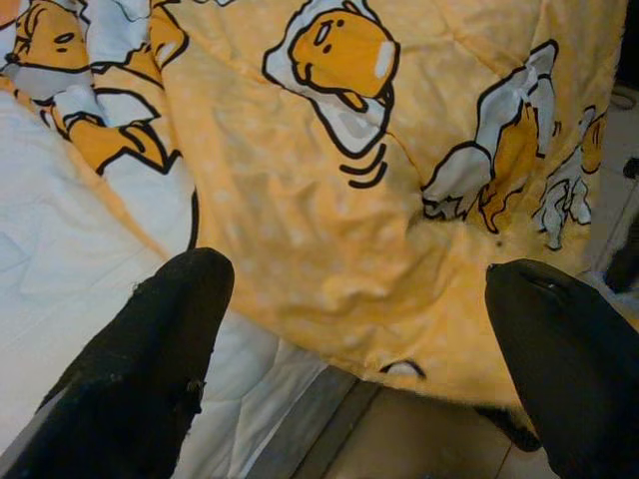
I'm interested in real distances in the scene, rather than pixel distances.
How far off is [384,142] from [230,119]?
5.26 inches

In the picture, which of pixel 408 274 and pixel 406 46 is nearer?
pixel 408 274

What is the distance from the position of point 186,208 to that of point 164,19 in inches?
9.47

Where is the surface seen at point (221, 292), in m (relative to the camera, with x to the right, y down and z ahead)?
(-0.024, 0.011, 0.096)

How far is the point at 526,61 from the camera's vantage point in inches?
18.55

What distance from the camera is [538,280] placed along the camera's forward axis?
8.5cm

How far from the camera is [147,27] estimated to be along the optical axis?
1.489 feet

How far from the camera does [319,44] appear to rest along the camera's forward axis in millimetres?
412

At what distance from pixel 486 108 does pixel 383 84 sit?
11.4cm

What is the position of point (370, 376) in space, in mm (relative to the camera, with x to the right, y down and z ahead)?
(42, 117, 360)

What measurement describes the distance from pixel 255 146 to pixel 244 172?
0.029 m

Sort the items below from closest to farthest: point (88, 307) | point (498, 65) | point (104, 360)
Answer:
point (104, 360) → point (88, 307) → point (498, 65)

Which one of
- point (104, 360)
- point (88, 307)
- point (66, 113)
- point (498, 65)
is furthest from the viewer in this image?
point (498, 65)

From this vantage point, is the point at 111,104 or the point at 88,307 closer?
the point at 88,307

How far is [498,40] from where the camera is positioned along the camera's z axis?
17.14 inches

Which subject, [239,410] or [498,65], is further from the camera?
[498,65]

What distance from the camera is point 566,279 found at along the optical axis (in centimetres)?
8.2

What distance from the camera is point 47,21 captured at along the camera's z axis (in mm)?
465

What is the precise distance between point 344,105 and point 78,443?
34.6 centimetres

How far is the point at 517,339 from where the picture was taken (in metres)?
0.087

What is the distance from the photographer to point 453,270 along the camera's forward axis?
0.381m

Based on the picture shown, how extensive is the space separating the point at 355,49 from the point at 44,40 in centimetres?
34.6

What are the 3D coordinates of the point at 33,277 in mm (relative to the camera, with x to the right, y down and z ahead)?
(-236, 27, 333)
